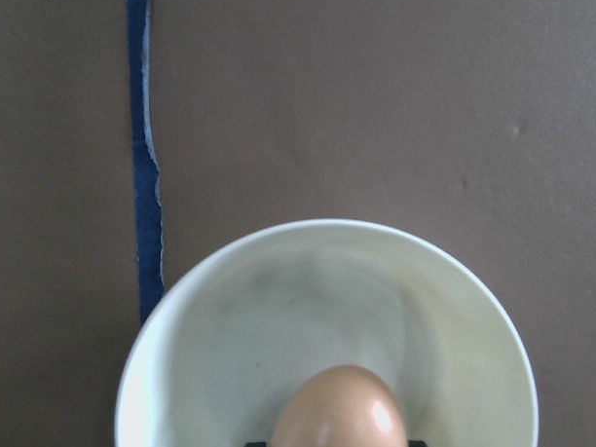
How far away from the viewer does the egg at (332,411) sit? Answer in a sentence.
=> The camera is separated from the egg at (332,411) by 5.9 inches.
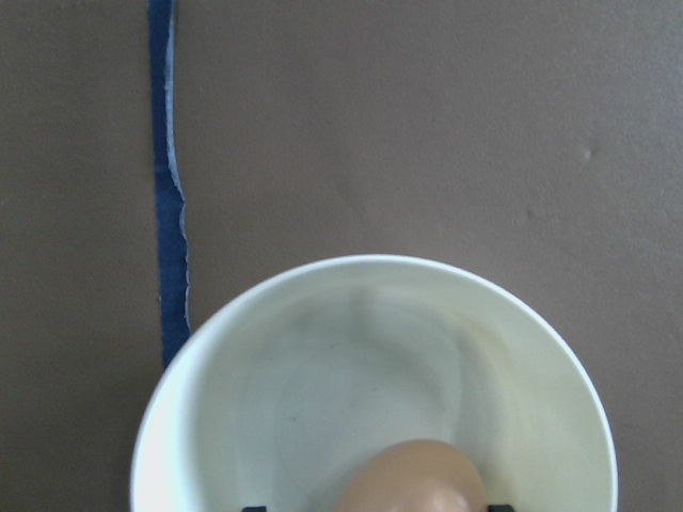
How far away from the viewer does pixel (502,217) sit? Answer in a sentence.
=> The camera is separated from pixel (502,217) by 6.6 inches.
